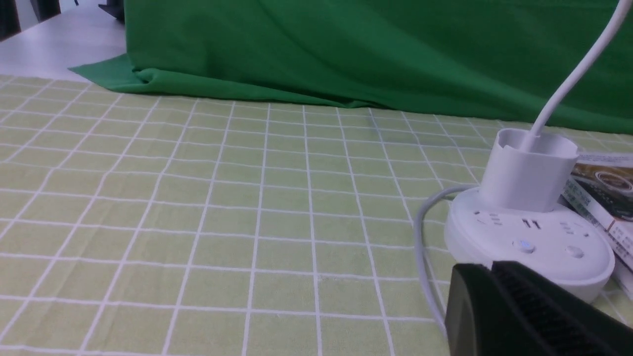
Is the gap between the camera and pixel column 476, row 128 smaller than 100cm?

Yes

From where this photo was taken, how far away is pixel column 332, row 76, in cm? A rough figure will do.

63cm

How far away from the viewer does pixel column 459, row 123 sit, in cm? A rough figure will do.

64cm

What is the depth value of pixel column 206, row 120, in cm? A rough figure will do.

56cm

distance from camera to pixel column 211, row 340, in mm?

284mm

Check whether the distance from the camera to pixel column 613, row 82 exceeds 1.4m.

No

